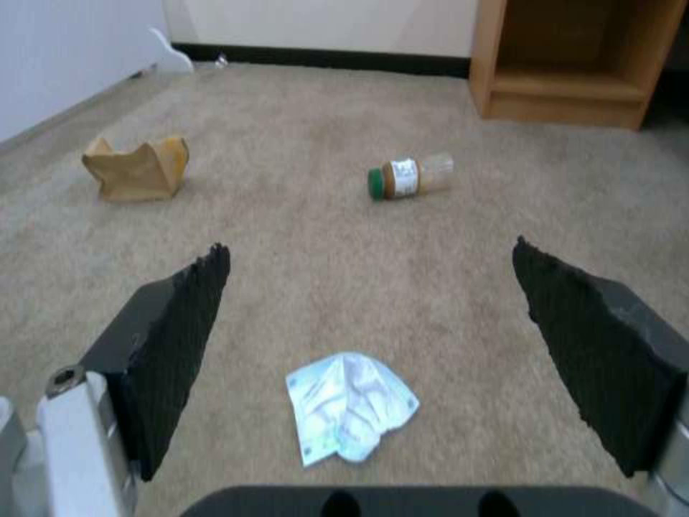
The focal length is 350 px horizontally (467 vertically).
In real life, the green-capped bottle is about 17cm long.
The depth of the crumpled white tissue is 37cm.
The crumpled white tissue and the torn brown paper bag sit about 52cm from each other.
